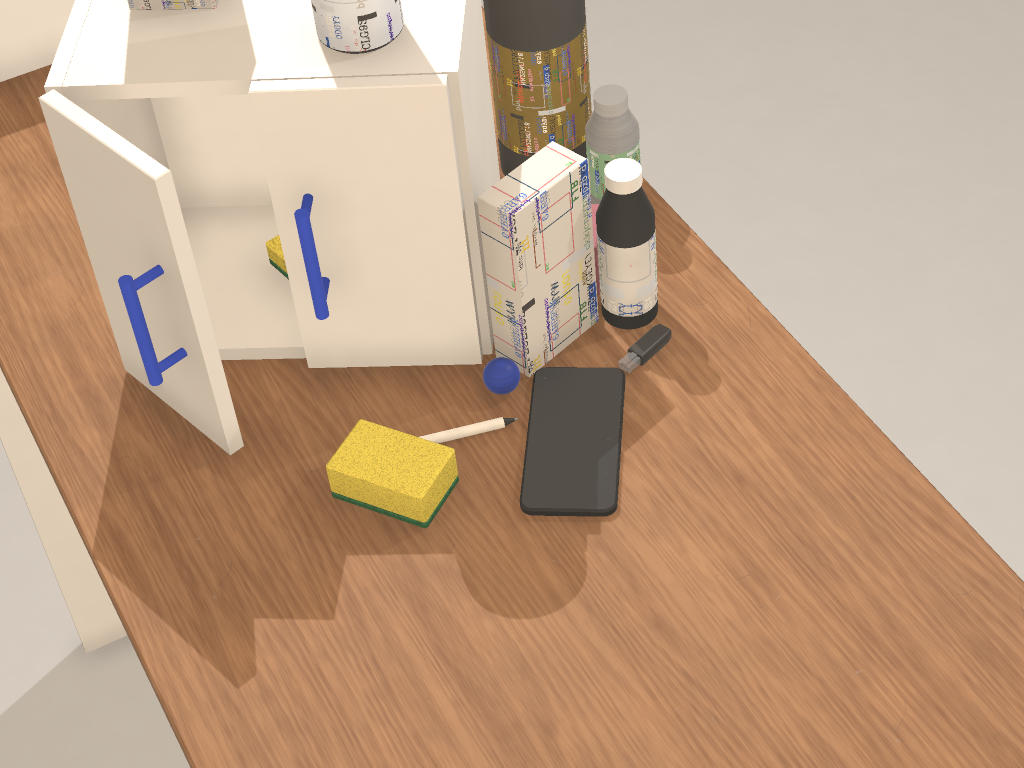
Prompt: What distance separates the plug at (645,347) from the camera?
Response: 1.6 meters, roughly.

Prompt: How far back from the lens is the pen at (469,430)?
Response: The depth is 1.5 meters.

Prompt: Tell me how far into the scene the ball at (501,375) sits, measured from the camera.
Response: About 1.5 meters from the camera.

Prompt: Would the sponge at (393,473) be more than 3 meters from the camera in this shot? (yes/no)
Response: no

Prompt: From where this photo was taken, how far away is point (443,75)?
Response: 1.4 meters or so.

Prompt: i need the depth for point (526,755)
Response: 1.3 meters.

